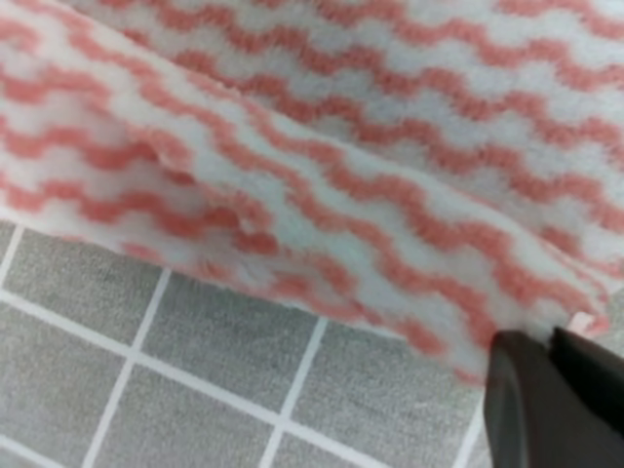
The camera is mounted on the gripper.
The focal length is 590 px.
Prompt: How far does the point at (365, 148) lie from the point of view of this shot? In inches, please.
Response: 6.2 inches.

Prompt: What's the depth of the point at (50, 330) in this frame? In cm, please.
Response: 17.7 centimetres, roughly.

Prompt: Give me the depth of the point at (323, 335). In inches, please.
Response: Around 6.6 inches.

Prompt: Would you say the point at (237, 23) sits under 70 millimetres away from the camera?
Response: Nope

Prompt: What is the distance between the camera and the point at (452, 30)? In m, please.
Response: 0.157 metres.

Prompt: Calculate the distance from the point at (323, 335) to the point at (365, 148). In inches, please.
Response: roughly 2.1 inches

